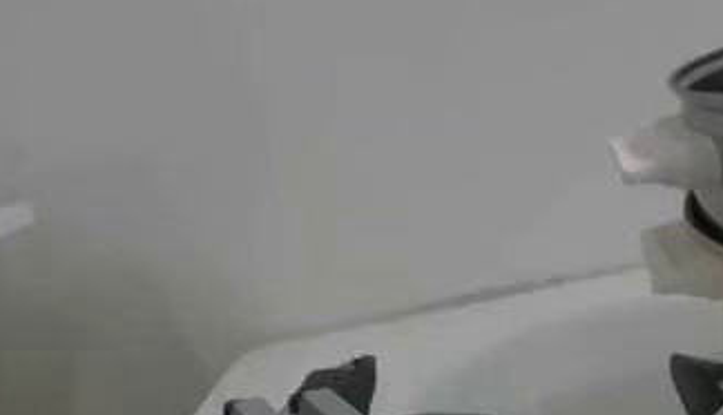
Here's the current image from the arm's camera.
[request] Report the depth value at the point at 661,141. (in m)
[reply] 0.332 m
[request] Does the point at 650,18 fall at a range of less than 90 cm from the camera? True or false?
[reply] true
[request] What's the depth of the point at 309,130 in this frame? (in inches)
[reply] 28.3 in
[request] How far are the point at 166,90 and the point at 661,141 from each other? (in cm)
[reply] 52.1 cm
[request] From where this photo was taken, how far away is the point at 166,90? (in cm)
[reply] 73.2 cm
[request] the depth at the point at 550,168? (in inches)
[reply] 27.2 in
